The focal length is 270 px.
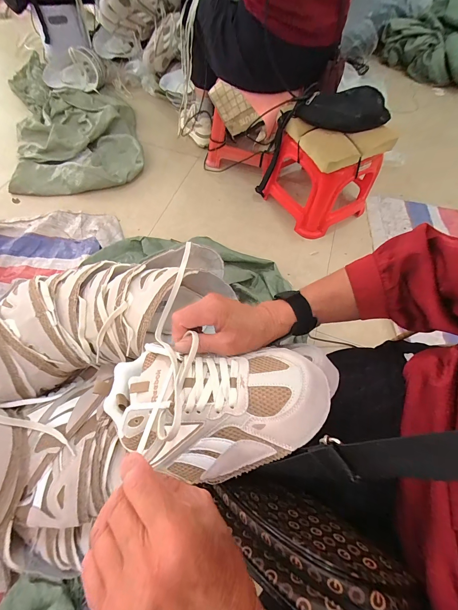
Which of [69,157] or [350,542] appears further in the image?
[69,157]

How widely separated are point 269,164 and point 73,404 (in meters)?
0.955

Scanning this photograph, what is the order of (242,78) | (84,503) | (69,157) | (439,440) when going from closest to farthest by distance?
(439,440), (84,503), (242,78), (69,157)

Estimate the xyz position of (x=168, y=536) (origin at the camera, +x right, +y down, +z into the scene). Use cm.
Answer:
(-3.3, 12.5, 15.7)

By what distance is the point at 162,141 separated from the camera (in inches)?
50.96

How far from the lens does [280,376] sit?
27.6 centimetres

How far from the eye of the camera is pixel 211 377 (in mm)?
295

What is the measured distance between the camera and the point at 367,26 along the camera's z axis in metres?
1.246

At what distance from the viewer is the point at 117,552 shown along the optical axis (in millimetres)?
165

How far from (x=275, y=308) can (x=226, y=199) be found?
0.796 meters

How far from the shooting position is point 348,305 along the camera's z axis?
1.116 ft

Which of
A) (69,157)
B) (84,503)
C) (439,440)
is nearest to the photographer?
(439,440)

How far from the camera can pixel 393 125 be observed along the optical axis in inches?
47.75

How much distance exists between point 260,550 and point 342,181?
0.878m

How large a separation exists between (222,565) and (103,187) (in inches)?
44.06

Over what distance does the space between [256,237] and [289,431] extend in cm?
79.0

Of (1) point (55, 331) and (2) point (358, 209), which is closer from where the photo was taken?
(1) point (55, 331)

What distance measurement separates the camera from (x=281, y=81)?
2.687 ft

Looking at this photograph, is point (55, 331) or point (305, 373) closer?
point (305, 373)

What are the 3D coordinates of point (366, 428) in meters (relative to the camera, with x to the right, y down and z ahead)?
(0.147, 0.130, 0.303)

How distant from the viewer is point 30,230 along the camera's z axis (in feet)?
2.943

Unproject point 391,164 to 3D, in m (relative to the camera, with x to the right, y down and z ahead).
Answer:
(0.676, -0.587, 1.106)

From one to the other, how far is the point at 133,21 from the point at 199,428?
1.648m
